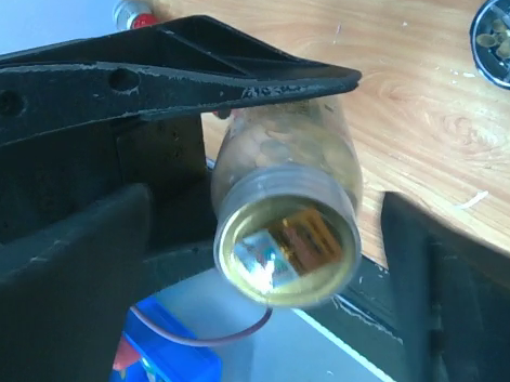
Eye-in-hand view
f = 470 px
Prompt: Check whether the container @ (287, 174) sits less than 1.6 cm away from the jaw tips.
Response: no

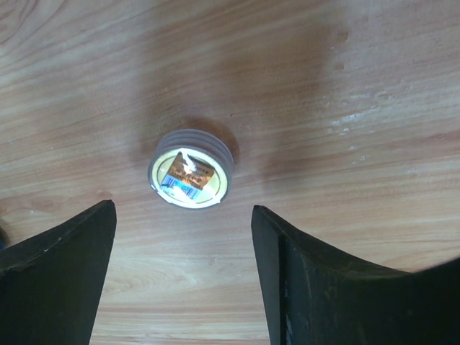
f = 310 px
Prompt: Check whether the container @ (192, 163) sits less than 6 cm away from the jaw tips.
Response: yes

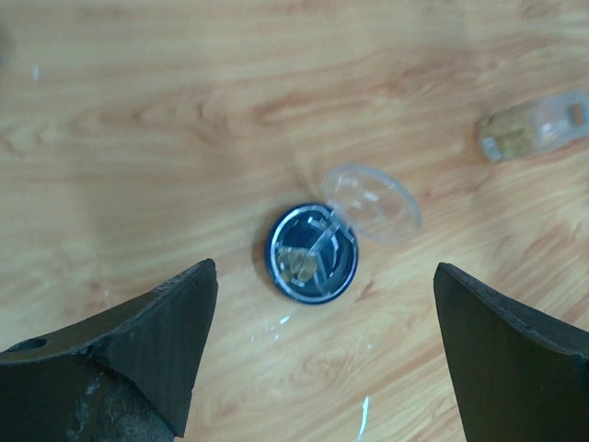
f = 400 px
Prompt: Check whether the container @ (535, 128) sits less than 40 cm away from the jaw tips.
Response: yes

